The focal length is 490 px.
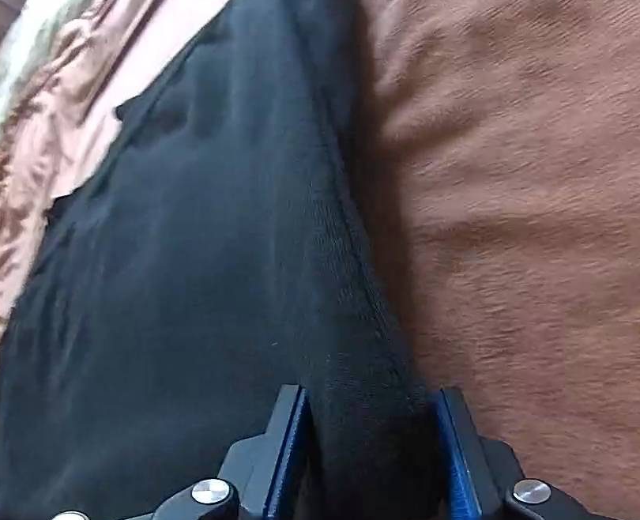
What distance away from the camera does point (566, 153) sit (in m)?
0.145

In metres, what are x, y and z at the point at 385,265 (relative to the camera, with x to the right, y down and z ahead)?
(0.023, 0.002, 0.182)

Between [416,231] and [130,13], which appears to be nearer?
[416,231]

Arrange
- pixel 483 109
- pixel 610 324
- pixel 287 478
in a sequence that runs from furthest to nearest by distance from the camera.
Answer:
1. pixel 483 109
2. pixel 610 324
3. pixel 287 478

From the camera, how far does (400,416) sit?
0.104 metres

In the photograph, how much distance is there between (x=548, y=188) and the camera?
0.147 meters

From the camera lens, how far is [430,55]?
19.5cm

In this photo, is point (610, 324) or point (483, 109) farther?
point (483, 109)

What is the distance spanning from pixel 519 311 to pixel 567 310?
0.015m

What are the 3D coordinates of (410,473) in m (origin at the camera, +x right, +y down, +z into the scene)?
(0.019, 0.046, 0.101)

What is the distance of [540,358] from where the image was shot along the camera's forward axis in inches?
5.32

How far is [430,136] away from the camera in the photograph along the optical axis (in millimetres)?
185

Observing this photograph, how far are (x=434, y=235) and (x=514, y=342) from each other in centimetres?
4.8

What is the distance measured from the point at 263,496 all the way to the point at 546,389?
0.302 feet

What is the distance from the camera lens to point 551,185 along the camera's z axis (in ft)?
0.481

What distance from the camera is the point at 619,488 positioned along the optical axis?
0.109 meters

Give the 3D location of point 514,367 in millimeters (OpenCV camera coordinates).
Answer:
(57, 31, 140)

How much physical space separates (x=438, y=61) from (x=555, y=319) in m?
0.114

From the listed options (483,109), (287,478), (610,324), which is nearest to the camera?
(287,478)

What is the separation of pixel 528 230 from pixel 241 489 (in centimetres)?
11.5

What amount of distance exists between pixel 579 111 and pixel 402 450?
0.119 m

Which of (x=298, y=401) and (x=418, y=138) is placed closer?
(x=298, y=401)

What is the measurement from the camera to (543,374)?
0.438ft
